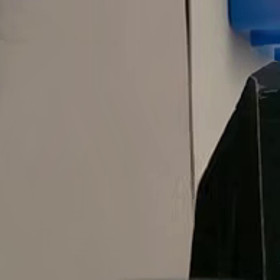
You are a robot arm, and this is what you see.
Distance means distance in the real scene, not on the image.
point (x=41, y=215) / point (x=185, y=91) distance: 16.5 cm
point (x=19, y=85) camera range: 17.0 cm
closer: point (x=116, y=35) or point (x=38, y=240): Point (x=38, y=240)
more distant of point (x=185, y=91) / point (x=41, y=215): Point (x=185, y=91)
range to point (x=39, y=45): 18.1 cm
point (x=12, y=124) depth (from camera): 16.6 cm
